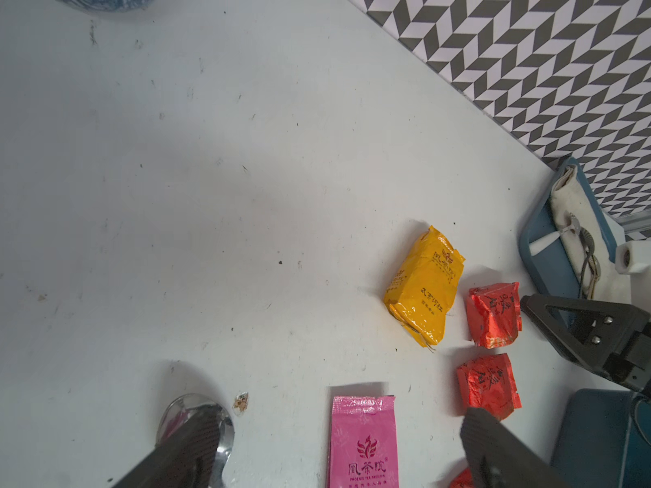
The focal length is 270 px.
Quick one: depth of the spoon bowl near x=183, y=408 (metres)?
0.148 m.
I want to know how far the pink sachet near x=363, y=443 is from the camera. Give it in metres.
0.205 m.
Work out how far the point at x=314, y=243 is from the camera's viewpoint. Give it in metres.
0.229 m.
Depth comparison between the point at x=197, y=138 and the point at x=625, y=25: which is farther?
The point at x=625, y=25.
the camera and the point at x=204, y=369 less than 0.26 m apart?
Yes.
